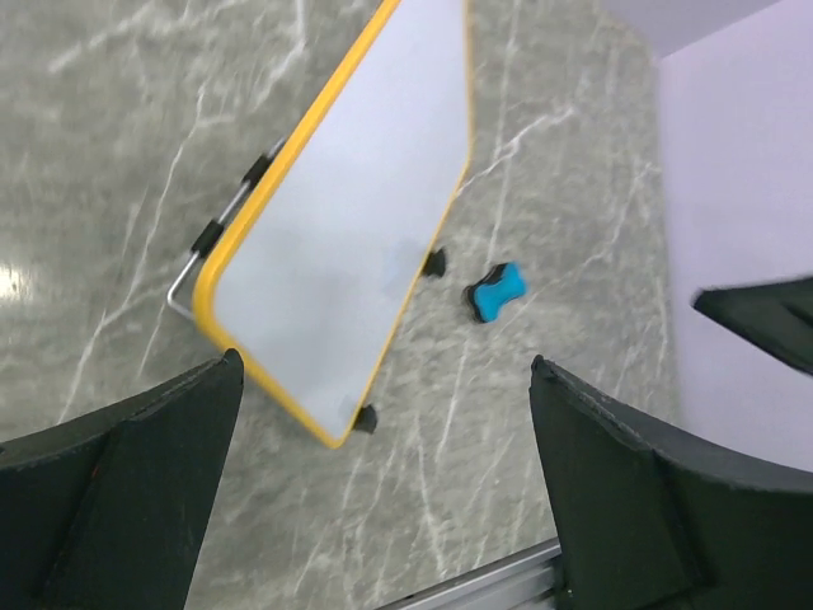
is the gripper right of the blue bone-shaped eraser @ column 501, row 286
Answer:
No.
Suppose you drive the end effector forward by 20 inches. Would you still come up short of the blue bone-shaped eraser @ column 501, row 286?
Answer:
No.
